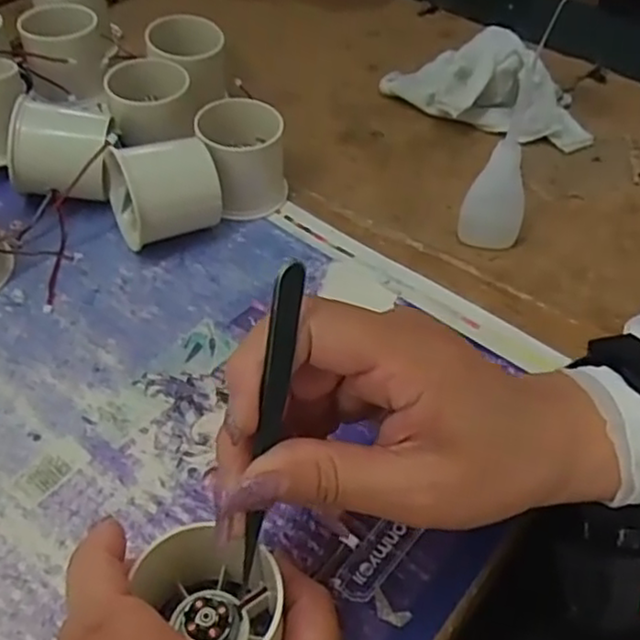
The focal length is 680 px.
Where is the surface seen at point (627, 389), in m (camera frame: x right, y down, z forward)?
(0.114, 0.026, 0.253)

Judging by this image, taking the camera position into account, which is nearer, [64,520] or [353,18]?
[64,520]

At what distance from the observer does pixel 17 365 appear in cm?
33.3

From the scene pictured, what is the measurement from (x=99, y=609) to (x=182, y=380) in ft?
0.510

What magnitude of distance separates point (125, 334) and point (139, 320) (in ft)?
0.037

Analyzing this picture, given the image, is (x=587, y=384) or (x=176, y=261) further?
(x=176, y=261)

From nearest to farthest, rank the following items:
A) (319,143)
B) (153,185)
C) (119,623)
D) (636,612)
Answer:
(119,623) < (636,612) < (153,185) < (319,143)

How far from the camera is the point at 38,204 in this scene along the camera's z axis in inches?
15.77

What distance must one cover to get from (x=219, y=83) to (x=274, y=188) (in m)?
0.108

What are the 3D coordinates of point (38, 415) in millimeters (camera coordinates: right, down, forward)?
(-130, 44, 315)

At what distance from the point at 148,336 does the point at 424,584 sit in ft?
0.587

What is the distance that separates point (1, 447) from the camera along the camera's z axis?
11.97 inches

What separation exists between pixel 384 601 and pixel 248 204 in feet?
0.780

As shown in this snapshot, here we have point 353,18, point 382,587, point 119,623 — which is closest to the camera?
point 119,623

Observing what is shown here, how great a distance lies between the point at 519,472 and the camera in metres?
0.217

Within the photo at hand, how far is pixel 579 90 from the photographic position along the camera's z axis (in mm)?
538

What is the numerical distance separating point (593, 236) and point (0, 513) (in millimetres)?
351

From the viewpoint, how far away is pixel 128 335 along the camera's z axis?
0.348 meters

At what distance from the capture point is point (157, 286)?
1.223 feet

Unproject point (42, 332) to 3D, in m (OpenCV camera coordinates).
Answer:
(-0.140, 0.006, 0.346)

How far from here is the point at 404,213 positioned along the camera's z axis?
0.426m

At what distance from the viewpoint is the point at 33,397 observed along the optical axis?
0.321 m

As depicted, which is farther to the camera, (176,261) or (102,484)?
(176,261)
